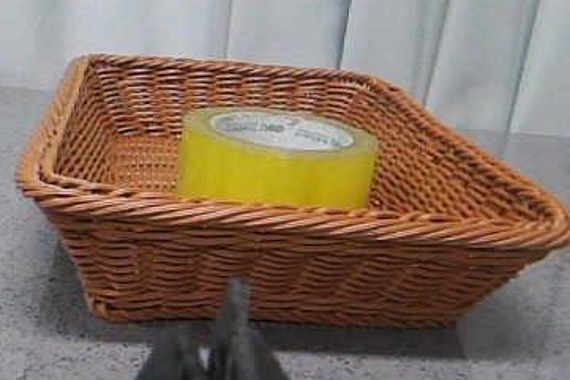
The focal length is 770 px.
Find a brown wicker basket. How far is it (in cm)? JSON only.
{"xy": [453, 226], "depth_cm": 30.7}
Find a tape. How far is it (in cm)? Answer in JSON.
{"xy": [245, 155], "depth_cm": 38.9}
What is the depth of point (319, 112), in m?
0.616
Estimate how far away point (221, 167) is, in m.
0.397
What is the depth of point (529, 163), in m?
0.692
